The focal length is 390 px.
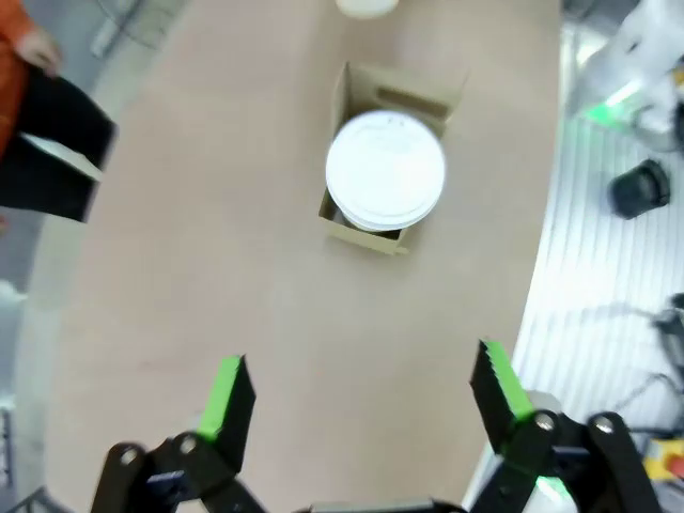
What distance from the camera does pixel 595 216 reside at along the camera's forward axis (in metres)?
0.577

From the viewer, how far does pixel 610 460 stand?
0.219 ft

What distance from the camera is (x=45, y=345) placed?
1.429m

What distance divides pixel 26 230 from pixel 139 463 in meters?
2.147

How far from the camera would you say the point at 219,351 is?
17.69 inches

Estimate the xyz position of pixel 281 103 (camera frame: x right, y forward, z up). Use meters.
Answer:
(-0.081, 0.486, 0.213)

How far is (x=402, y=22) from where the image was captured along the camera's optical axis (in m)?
0.492

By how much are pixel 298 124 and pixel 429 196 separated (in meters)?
0.267

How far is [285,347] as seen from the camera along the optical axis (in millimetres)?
444

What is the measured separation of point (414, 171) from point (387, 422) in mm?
292

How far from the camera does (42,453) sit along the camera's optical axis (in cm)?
136.4

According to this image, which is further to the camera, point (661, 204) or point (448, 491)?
point (661, 204)

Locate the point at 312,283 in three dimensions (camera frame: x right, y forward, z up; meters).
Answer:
(-0.034, 0.451, -0.025)

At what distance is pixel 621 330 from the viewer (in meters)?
0.543

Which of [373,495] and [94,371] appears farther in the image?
[94,371]

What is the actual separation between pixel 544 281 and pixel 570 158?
23.5 cm

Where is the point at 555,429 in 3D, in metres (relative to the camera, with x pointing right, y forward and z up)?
(0.055, 0.083, -0.043)

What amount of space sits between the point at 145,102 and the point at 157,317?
325mm

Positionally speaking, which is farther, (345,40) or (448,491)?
(345,40)

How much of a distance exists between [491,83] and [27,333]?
6.940 ft

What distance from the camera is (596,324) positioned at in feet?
1.804
